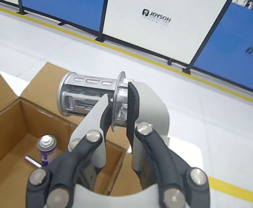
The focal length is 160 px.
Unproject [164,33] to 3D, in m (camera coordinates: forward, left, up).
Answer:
(2.145, -0.541, 0.996)

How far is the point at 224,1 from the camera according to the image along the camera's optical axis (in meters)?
1.679

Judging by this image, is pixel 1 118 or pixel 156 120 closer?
pixel 156 120

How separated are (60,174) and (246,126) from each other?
7.223 ft

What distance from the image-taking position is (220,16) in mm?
1802

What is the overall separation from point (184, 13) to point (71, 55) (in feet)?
5.068

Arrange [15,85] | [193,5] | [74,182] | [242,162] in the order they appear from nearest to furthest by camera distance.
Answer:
[74,182] → [15,85] → [242,162] → [193,5]

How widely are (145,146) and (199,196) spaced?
0.101 ft

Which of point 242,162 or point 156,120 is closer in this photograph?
point 156,120

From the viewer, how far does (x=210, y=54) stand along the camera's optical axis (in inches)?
84.94

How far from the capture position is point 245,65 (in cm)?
208.7

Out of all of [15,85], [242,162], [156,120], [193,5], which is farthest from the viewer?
[193,5]

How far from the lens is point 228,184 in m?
1.252

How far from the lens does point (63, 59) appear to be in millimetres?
1720

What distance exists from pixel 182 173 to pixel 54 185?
5.6cm

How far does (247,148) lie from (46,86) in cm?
186.6

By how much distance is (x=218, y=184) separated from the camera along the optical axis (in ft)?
4.029

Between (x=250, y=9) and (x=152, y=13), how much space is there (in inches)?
46.39

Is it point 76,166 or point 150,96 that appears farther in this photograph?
point 150,96

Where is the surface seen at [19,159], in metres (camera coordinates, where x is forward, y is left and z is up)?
(0.431, 0.289, -0.153)

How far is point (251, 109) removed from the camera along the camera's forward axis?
6.731 feet

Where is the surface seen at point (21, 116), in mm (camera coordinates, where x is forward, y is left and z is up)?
(419, 282, -37)

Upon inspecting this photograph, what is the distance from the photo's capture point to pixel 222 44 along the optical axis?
2.010 m
